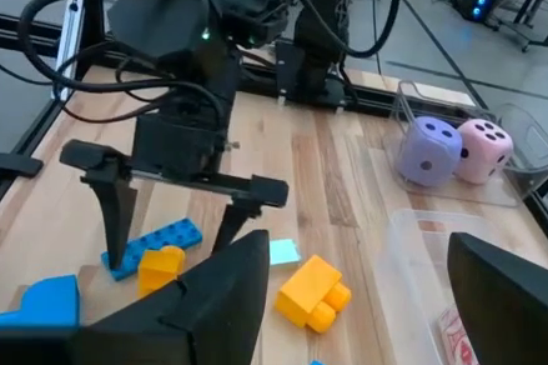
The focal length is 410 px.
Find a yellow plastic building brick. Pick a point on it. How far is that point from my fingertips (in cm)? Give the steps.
Where the fingertips would meet: at (361, 247), depth ≈ 10.9 cm
Yellow plastic building brick: at (315, 296), depth ≈ 40.1 cm
Ahead = object depth - fingertip depth = 40.1 - 10.9 = 29.2 cm
Right of the fingertips ≈ -1.7 cm
Down from the fingertips ≈ 9.8 cm
Distance = sqrt(ahead^2 + right^2 + down^2) = sqrt(29.2^2 + (-1.7)^2 + 9.8^2) = 30.8 cm
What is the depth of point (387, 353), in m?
0.410
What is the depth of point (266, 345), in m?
0.381
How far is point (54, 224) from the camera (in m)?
0.414
